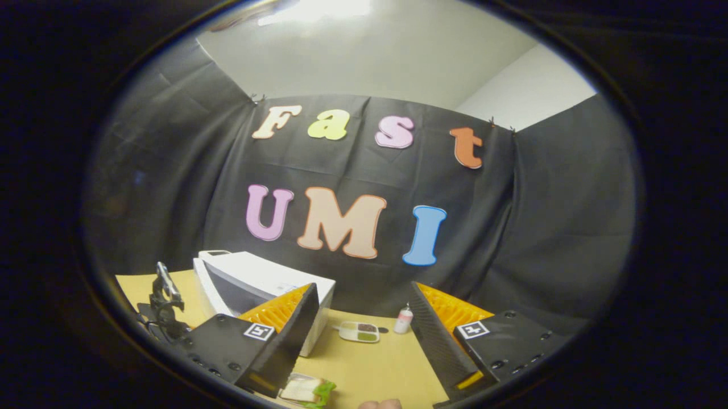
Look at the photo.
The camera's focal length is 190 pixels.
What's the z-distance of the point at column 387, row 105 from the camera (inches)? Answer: 34.4 inches.
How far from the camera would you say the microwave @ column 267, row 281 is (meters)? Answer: 0.436 meters.
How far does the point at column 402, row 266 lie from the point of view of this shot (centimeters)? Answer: 74.5 centimeters.
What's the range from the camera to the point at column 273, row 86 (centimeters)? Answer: 157.1 centimeters.
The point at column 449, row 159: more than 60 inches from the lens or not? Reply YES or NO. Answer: NO.
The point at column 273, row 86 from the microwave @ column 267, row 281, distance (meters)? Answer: 2.460 meters.
